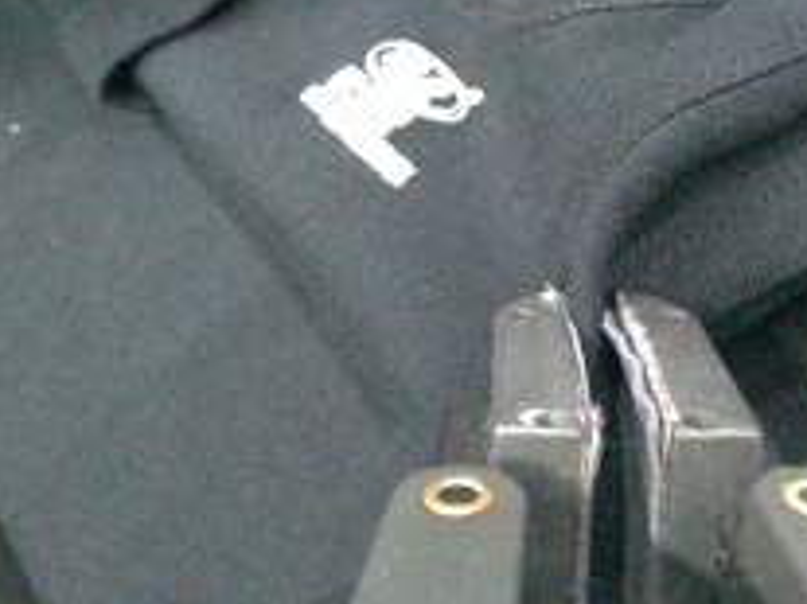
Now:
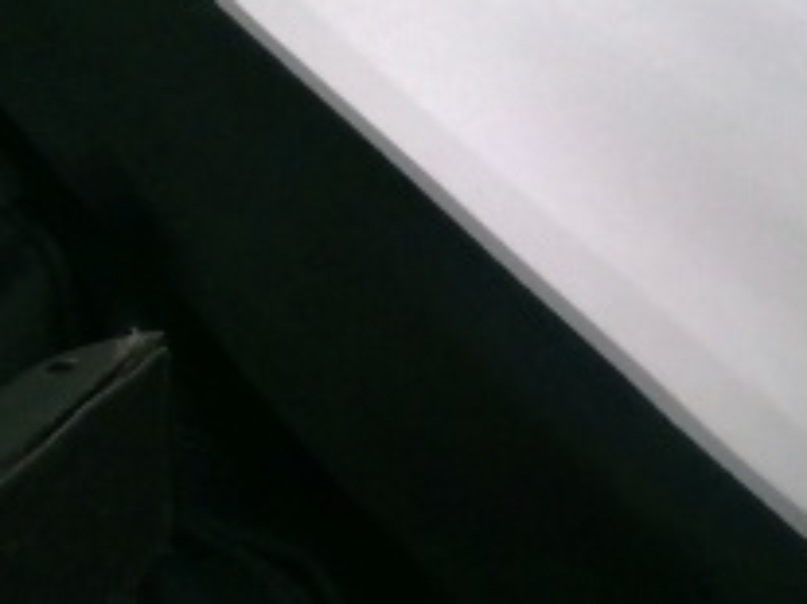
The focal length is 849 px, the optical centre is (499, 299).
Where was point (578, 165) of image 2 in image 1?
out of view
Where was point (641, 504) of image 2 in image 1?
out of view
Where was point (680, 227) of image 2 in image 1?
out of view
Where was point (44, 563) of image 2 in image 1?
on the gripper
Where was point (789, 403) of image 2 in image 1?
out of view
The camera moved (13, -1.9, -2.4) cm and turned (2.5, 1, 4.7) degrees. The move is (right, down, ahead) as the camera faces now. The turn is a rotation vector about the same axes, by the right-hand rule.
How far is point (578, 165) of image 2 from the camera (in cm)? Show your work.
In image 1: out of view, so can't triangulate
Depth ≈ 15.4 cm
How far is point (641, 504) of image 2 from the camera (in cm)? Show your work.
In image 1: out of view, so can't triangulate
Depth ≈ 12.8 cm
